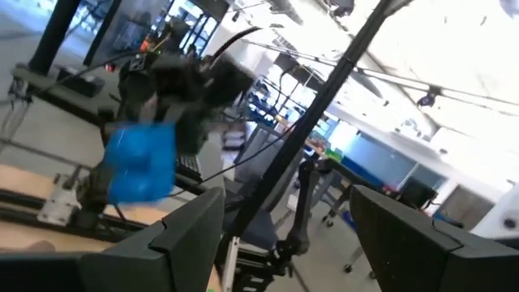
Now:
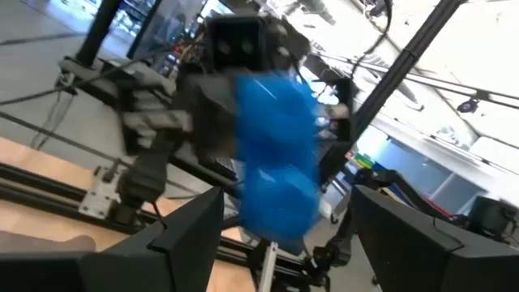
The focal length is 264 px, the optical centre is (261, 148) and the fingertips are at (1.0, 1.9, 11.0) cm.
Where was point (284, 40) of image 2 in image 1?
[210, 73]
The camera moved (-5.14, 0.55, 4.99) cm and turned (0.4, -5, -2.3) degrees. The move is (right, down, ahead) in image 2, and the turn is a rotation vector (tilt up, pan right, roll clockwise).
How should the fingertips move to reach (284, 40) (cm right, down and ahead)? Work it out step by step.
In image 1: (210, 73)
Lens distortion: small
Without the rotation = (210, 73) rotated by (-0.4, 5, 2.3) degrees = (237, 74)
Shift in x = 237 - 284 = -47 px
Pixels from centre = 237 - 261 = -24 px
Depth = (focal length * move right - pixels from centre * move ahead) / shift = (264 * (-5.14) - (-24) * 4.99) / (-47) = (-1356.96 - (-119.76)) / (-47) = -1237.2 / (-47) = 26.3 cm
Right of the camera = (x - centre x) * depth / focal length = (284 - 261) * 26.3 / 264 = 2.3 cm
Down from the camera = (y - centre y) * depth / focal length = (40 - 148) * 26.3 / 264 = -10.8 cm
Offset = (right, down, depth) - fingertips = (2.3, -10.8, 26.3) - (1.0, 1.9, 11.0) = (1.3, -12.7, 15.3) cm
Is that point where the fingertips would close? no
